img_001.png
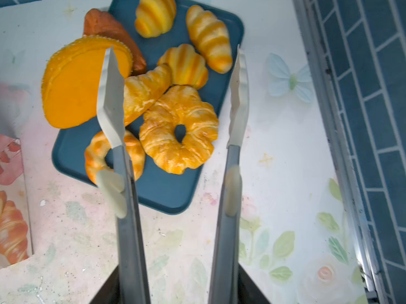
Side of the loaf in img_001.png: left.
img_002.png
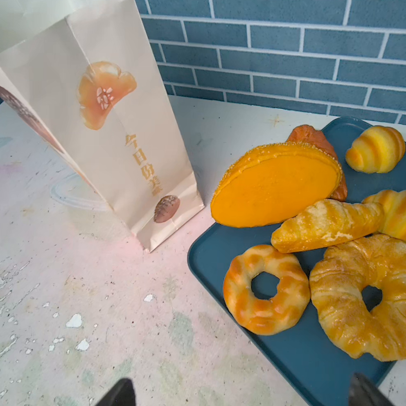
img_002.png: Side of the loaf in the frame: right.
